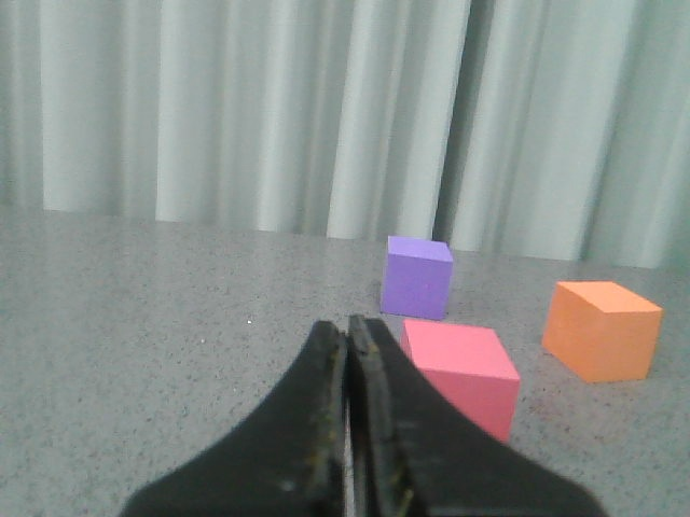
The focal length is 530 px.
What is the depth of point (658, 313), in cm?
42.0
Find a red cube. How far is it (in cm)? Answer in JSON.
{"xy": [464, 375], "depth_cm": 29.4}
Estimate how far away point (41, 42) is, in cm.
63.8
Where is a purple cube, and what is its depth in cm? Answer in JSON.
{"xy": [416, 277], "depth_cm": 49.3}
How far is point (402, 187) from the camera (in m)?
0.736
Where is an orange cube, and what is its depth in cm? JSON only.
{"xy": [601, 330], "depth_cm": 40.9}
